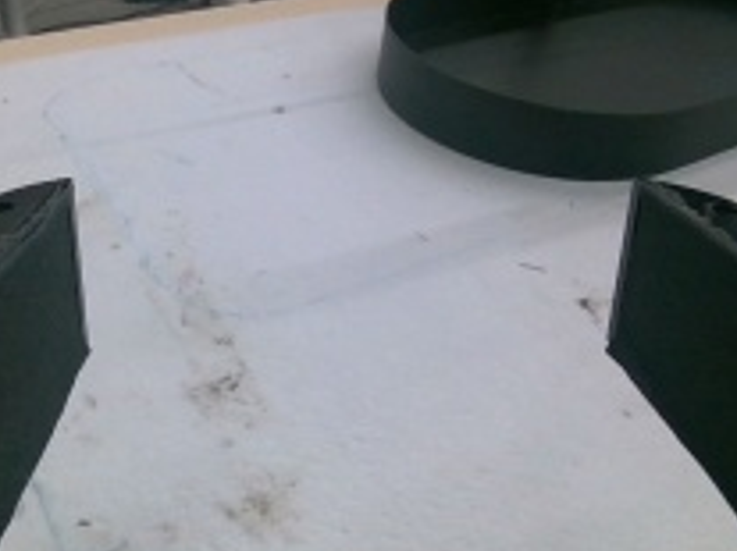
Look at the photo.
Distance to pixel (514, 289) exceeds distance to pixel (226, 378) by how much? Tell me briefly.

Roughly 1.7 inches.

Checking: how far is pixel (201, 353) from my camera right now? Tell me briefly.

Somewhere near 8.6 inches.

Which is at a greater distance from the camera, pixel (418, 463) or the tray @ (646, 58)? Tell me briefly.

The tray @ (646, 58), I'd say.

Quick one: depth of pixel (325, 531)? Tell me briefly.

Looks like 7.2 inches.

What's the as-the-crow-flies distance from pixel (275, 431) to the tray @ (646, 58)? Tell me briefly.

Looks like 12.5 inches.

